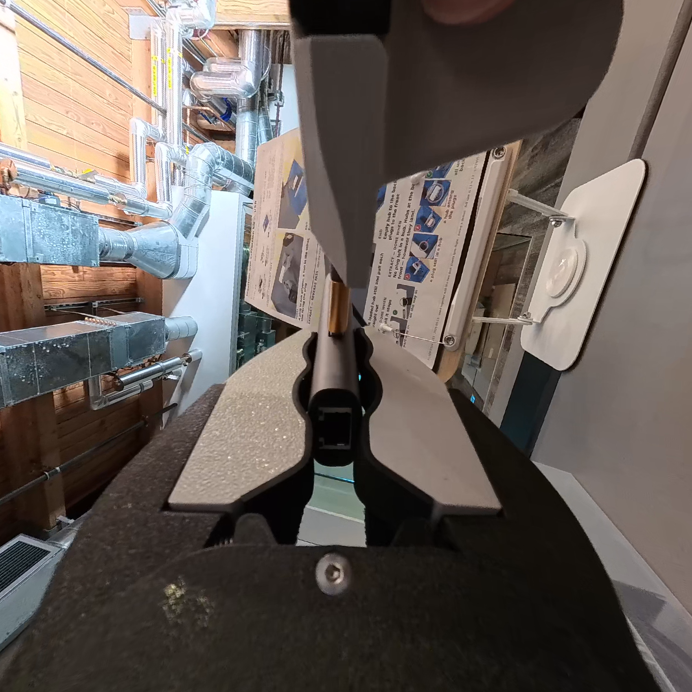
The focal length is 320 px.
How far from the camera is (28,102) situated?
79.08 inches

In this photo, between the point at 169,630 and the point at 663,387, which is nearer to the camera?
the point at 169,630

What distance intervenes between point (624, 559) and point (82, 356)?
8.124 feet

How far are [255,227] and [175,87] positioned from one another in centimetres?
273.7

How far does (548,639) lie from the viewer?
4.3cm

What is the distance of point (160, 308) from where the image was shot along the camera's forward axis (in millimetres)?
3114

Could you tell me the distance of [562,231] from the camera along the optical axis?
441 mm

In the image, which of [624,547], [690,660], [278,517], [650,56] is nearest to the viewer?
[278,517]

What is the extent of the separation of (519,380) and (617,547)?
284 millimetres

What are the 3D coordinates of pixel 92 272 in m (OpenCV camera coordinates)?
(-2.140, -0.617, 2.626)

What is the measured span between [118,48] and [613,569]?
395.1cm

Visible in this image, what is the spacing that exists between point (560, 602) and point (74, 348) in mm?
2444

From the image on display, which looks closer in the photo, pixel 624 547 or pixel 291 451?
pixel 291 451

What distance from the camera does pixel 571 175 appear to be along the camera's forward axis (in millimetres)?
469

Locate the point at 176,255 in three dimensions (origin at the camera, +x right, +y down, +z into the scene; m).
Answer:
(-1.421, -0.753, 2.628)

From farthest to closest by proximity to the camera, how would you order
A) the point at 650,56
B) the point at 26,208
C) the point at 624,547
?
the point at 26,208 → the point at 650,56 → the point at 624,547

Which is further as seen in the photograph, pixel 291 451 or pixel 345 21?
pixel 291 451

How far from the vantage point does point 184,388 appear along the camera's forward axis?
322.2 cm

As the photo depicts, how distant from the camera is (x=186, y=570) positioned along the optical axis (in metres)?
0.048

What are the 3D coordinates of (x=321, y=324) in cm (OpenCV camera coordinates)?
(-0.9, -0.8, 11.9)

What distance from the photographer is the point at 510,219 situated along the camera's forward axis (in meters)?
3.211

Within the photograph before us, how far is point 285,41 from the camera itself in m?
3.527

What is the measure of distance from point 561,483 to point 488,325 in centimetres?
312.4
